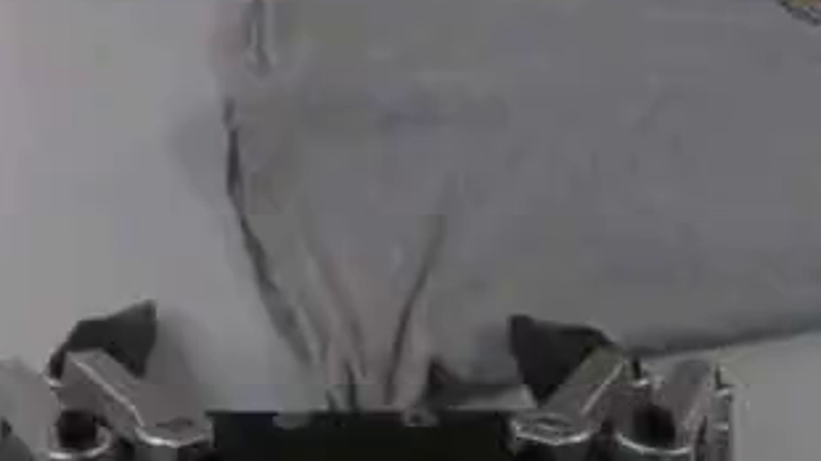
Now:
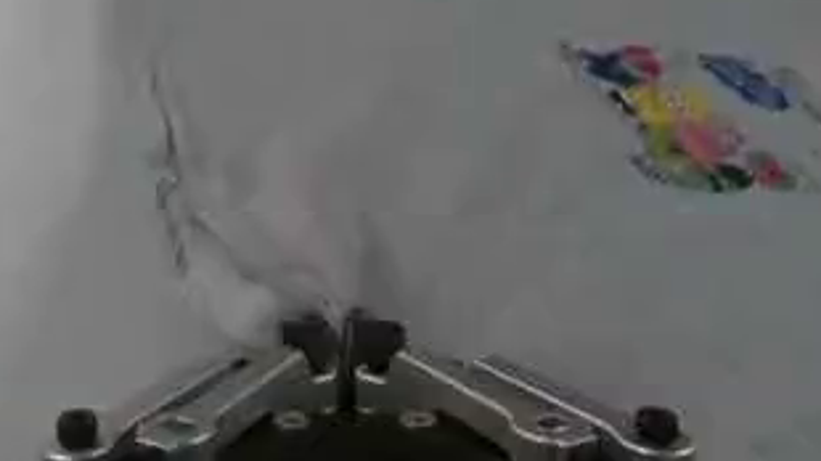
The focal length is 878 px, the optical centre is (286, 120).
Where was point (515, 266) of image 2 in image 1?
[663, 225]
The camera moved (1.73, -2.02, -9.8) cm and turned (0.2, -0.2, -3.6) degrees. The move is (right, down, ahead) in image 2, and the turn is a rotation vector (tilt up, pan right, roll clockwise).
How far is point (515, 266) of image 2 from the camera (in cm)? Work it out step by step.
In image 1: (663, 225)
Lens distortion: small
Corrected for the turn = (663, 225) rotated by (-0.2, 0.2, 3.6) degrees = (659, 252)
Parallax in x = 659 - 515 = 144 px
Pixels from centre = 659 - 286 = 373 px
Depth = (focal length * move right - pixels from centre * move ahead) / parallax = (878 * 1.73 - 373 * (-9.8)) / 144 = (1518.94 - (-3655.4)) / 144 = 5174.34 / 144 = 35.9 cm
